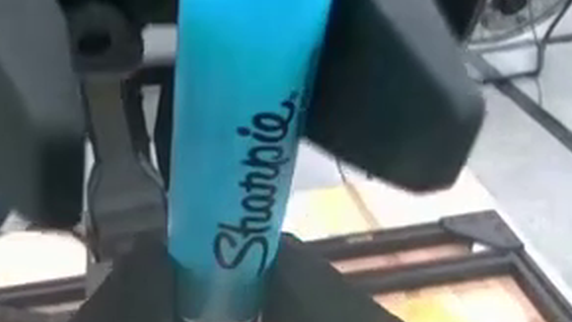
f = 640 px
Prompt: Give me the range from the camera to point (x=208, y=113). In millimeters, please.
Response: 78mm

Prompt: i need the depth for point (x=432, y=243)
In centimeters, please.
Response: 71.3cm

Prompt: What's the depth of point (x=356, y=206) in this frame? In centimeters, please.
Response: 77.8cm

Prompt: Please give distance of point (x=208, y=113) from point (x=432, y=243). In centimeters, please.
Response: 66.0cm

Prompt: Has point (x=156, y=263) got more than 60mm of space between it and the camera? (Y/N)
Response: Y

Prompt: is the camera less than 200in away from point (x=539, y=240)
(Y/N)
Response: Y

